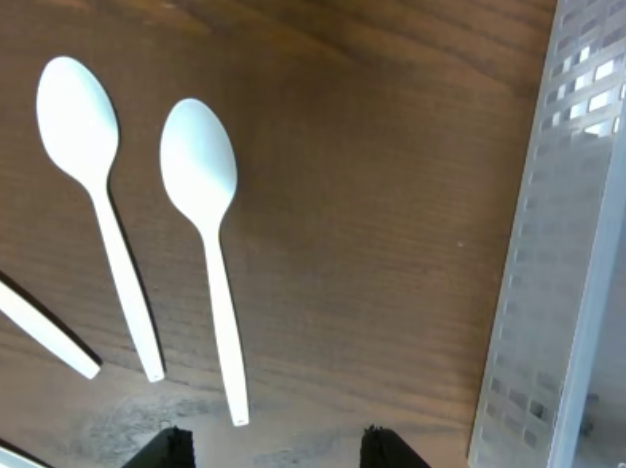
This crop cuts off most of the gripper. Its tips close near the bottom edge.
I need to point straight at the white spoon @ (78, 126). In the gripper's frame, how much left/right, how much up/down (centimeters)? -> 9.6 cm to the left and 2.5 cm up
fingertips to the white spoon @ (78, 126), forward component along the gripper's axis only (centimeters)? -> around 19.4 cm
